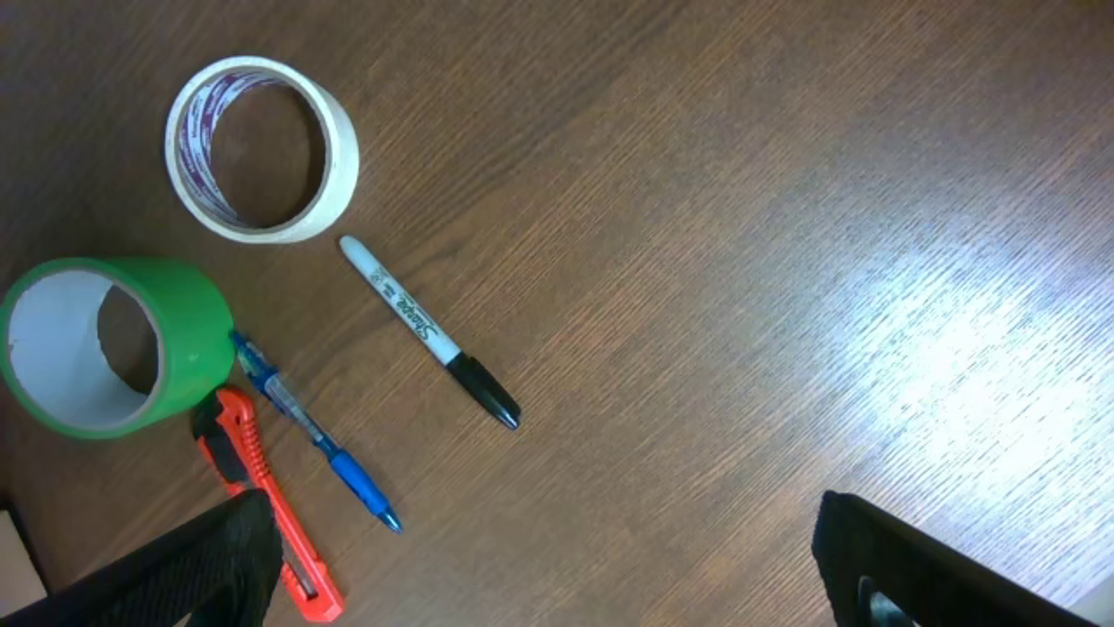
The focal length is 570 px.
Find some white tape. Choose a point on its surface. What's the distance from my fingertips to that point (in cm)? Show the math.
Where the fingertips would meet: at (550, 519), depth: about 9.5 cm
White tape: at (234, 75), depth: about 28.3 cm
Ahead = object depth - fingertip depth = 28.3 - 9.5 = 18.8 cm
Right of the fingertips: about -16.0 cm
Down from the fingertips: about -15.4 cm
Distance = sqrt(ahead^2 + right^2 + down^2) = sqrt(18.8^2 + (-16.0)^2 + (-15.4)^2) = 29.1 cm
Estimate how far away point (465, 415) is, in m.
0.314
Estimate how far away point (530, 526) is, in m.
0.320
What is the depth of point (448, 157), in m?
0.298
